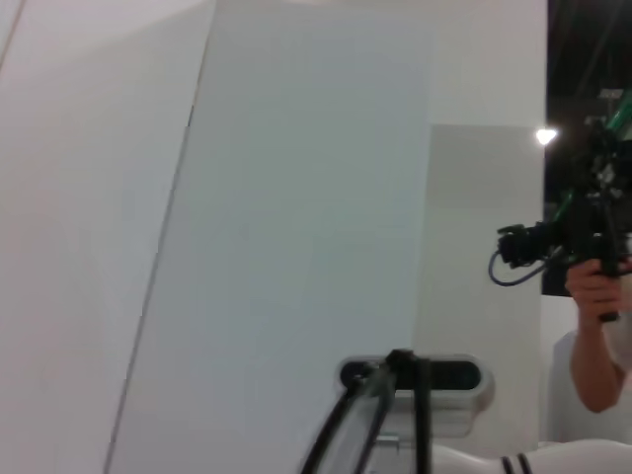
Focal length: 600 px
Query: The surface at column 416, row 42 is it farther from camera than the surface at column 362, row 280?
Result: yes
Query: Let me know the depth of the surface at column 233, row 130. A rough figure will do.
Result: about 983 mm
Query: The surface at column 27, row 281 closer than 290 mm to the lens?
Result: no
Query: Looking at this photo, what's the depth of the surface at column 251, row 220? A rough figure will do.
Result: about 919 mm
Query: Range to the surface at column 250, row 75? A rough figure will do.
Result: about 1023 mm
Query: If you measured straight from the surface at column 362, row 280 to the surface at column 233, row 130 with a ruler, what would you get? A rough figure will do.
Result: about 331 mm
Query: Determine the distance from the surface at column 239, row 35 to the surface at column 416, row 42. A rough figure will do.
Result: about 306 mm
